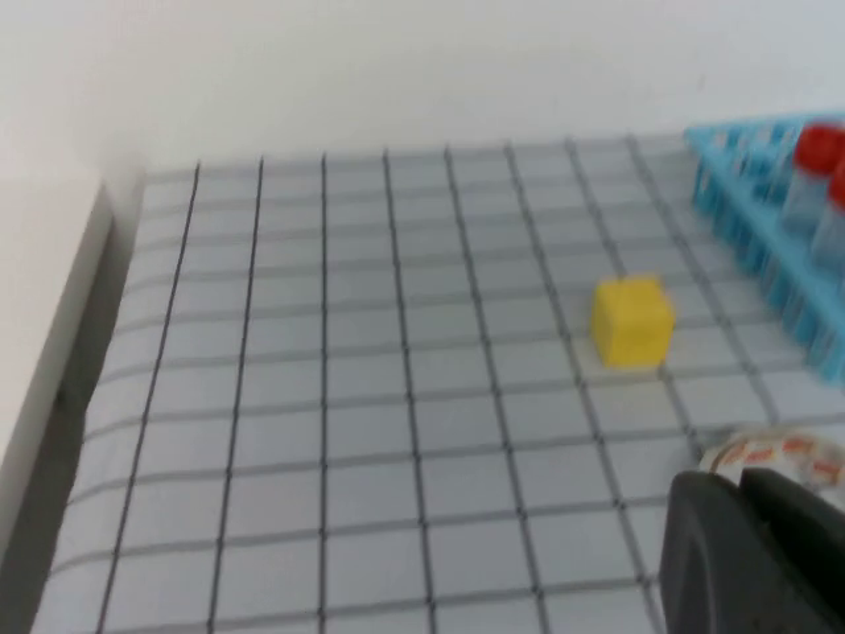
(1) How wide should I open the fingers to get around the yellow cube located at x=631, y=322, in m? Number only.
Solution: 0.052
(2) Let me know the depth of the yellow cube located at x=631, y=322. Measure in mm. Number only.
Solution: 479
